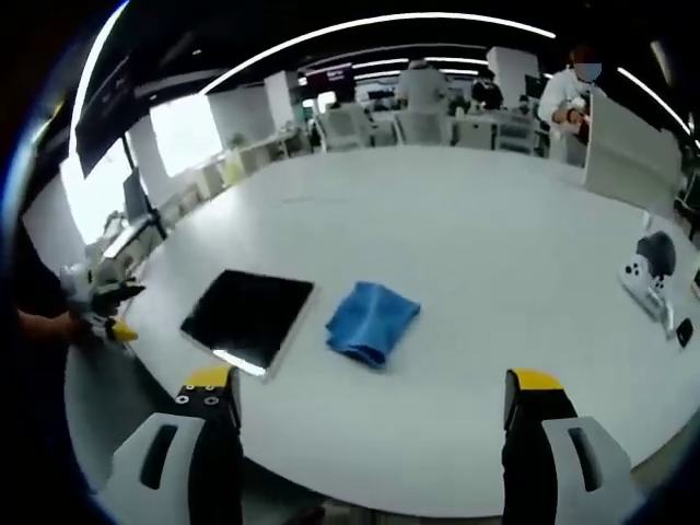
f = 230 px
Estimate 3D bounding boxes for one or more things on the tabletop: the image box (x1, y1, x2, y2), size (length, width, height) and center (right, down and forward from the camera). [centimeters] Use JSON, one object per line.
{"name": "blue cloth", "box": [326, 281, 420, 369], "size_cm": [9.8, 8.8, 3.2], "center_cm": [2.1, 6.7, 26.2]}

